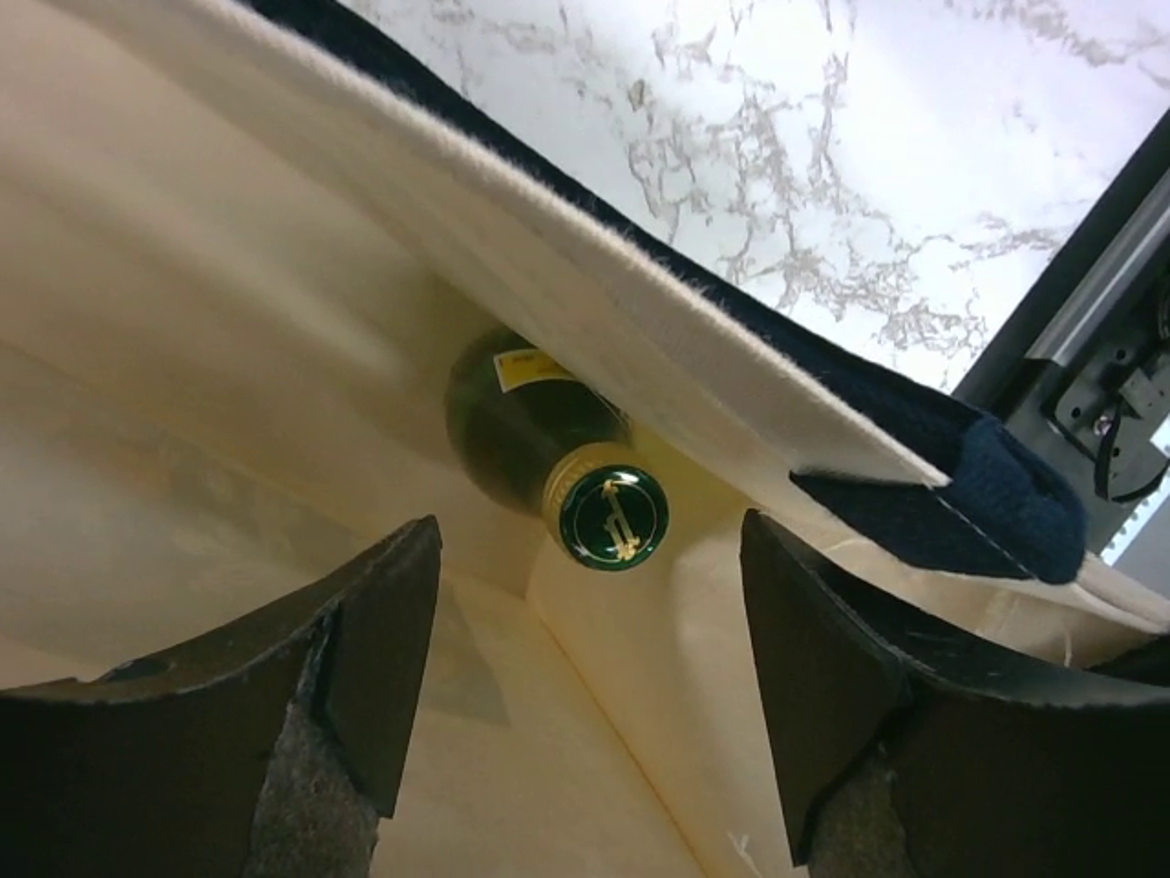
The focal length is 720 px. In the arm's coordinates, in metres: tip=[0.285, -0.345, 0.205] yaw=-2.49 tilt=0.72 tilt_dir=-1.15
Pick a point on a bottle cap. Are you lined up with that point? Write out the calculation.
Bottle cap: at (607, 513)
Spot straight below the gripper: (580, 519)
Offset right in the picture ≈ 0.006 m
Offset up in the picture ≈ 0.001 m
Picture right, in the arm's axes = (cos(yaw), sin(yaw)) = (cos(-2.49), sin(-2.49)) = (-0.795, -0.606)
Picture up, in the arm's axes = (-sin(yaw), cos(yaw)) = (0.606, -0.795)
Move = offset right × picture right + offset up × picture up = 0.006 × (-0.795, -0.606) + 0.001 × (0.606, -0.795) = (-0.004, -0.004) m
Goal = tip + move = (0.285, -0.345) + (-0.004, -0.004) = (0.281, -0.349) m
Length of the move = √((-0.004)² + (-0.004)²) = 0.006 m
Lined up (within 0.02 m)? 0.006 < 0.02, so yes
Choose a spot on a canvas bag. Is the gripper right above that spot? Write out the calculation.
Canvas bag: at (258, 214)
Spot straight below the gripper: (580, 519)
Offset right in the picture ≈ -0.101 m
Offset up in the picture ≈ 0.083 m
Picture right, in the arm's axes = (cos(yaw), sin(yaw)) = (cos(-2.49), sin(-2.49)) = (-0.795, -0.606)
Picture up, in the arm's axes = (-sin(yaw), cos(yaw)) = (0.606, -0.795)
Move = offset right × picture right + offset up × picture up = -0.101 × (-0.795, -0.606) + 0.083 × (0.606, -0.795) = (0.131, -0.005) m
Goal = tip + move = (0.285, -0.345) + (0.131, -0.005) = (0.416, -0.350) m
Length of the move = √(0.131² + (-0.005)²) = 0.131 m
Lined up (within 0.02 m)? 0.131 ≥ 0.02, so no
